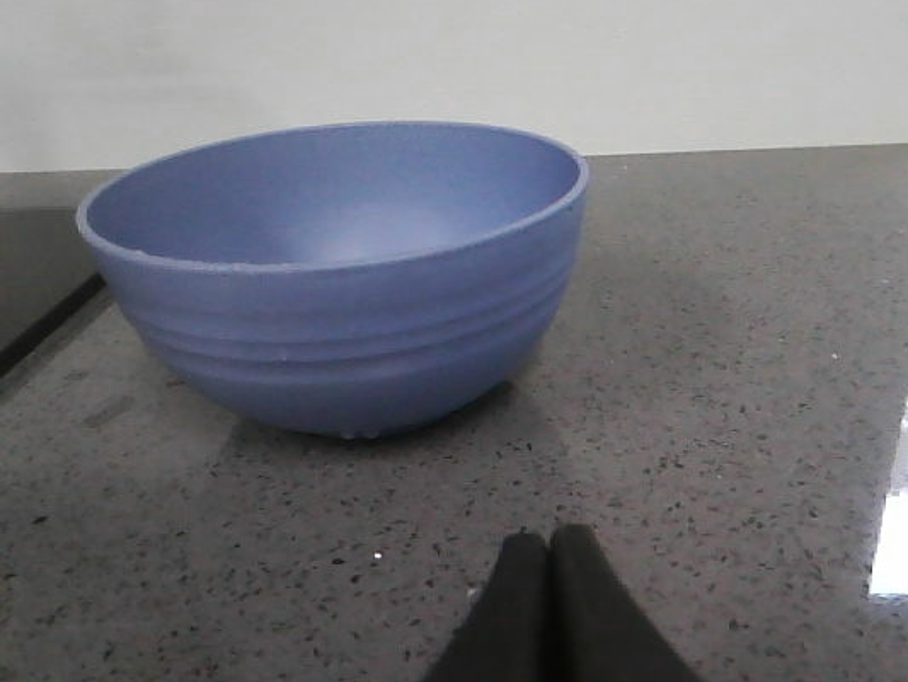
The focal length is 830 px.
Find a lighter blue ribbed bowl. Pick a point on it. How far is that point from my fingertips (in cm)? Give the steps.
Where the fingertips would meet: pixel (556, 592), depth ≈ 11.7 cm
Lighter blue ribbed bowl: pixel (343, 273), depth ≈ 18.1 cm
Forward = object depth - fingertip depth = 18.1 - 11.7 = 6.4 cm
Right of the fingertips ≈ -4.6 cm
Down from the fingertips ≈ -5.2 cm
Total distance = sqrt(forward^2 + right^2 + down^2) = sqrt(6.4^2 + (-4.6)^2 + (-5.2)^2) = 9.4 cm
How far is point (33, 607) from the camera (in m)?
0.199
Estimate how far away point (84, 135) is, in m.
0.533
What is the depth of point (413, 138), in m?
0.311
